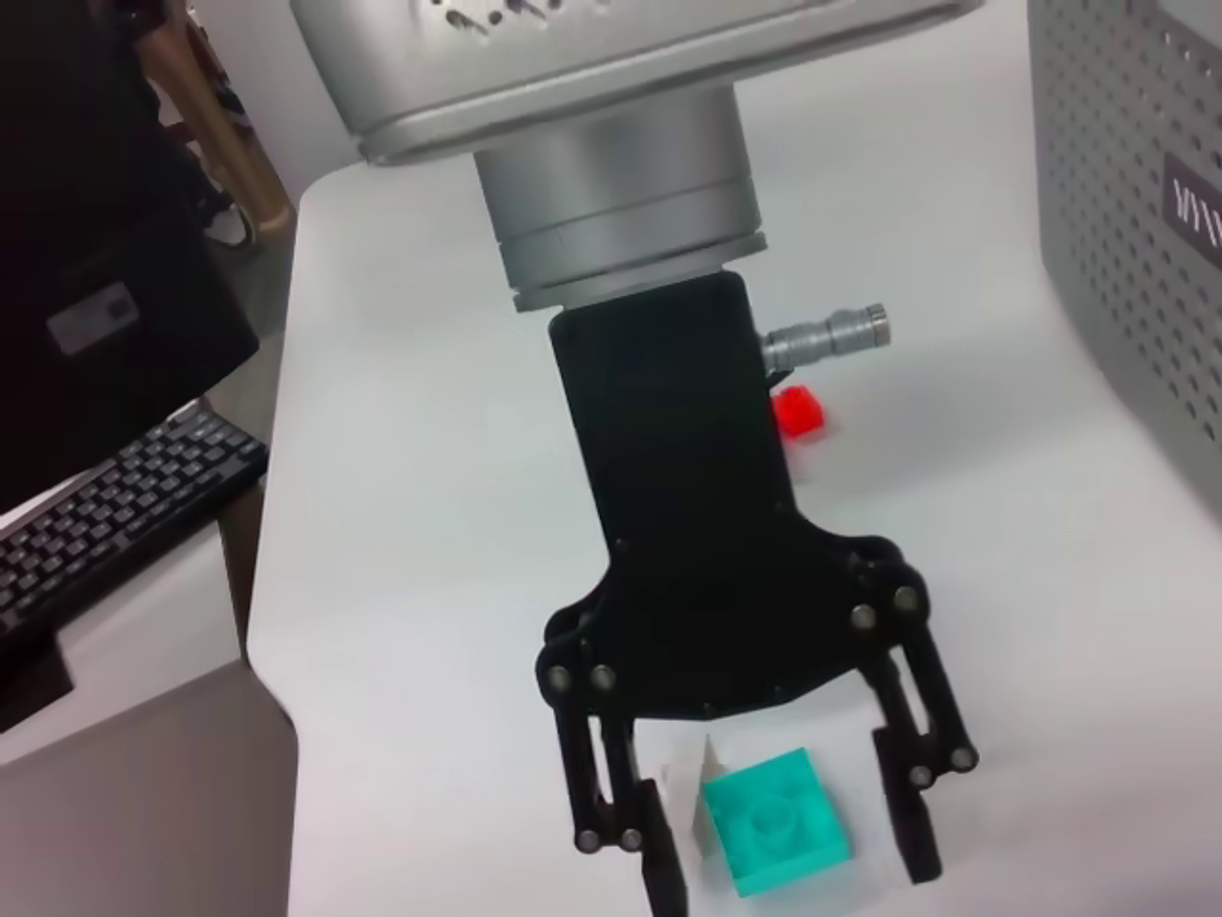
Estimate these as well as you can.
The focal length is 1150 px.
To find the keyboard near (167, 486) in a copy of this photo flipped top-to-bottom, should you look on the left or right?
left

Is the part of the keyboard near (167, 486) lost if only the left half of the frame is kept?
no

